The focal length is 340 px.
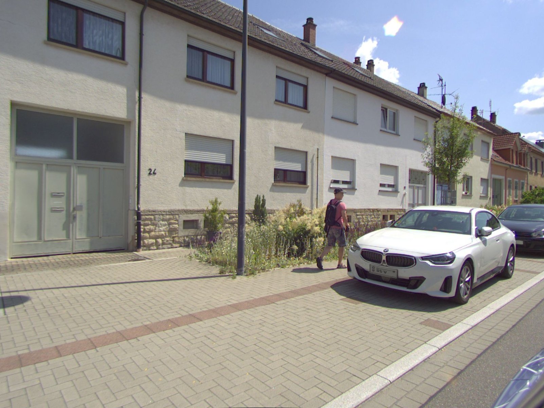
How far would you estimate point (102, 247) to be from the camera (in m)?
8.87

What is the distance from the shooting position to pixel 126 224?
925cm

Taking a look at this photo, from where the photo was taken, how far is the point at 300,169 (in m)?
13.4

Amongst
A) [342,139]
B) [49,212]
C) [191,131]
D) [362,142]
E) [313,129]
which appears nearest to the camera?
[49,212]

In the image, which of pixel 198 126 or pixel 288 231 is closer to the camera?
pixel 288 231

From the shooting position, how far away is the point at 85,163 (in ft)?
28.1

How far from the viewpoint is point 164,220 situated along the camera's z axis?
9.66 m

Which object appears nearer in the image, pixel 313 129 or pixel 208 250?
pixel 208 250

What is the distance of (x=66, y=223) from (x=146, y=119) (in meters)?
3.35

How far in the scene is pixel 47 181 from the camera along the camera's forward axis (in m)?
8.02

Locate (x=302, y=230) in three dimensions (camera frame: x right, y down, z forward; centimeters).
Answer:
(78, 64, 866)

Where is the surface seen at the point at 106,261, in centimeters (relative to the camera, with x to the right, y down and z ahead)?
(-384, 128, 772)

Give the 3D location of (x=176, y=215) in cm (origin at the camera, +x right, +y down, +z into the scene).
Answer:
(-282, 32, 992)

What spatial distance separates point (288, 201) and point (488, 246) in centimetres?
778

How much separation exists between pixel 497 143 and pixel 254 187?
2968cm

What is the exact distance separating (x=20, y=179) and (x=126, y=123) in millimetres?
2891

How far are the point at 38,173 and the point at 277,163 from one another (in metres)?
7.52

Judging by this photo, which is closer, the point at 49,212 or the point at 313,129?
the point at 49,212

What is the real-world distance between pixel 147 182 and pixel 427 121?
17.4m

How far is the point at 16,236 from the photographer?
766 cm

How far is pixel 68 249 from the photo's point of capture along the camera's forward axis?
8.33 metres

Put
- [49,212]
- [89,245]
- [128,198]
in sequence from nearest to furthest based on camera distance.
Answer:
[49,212] → [89,245] → [128,198]

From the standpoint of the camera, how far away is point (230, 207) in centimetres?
1118
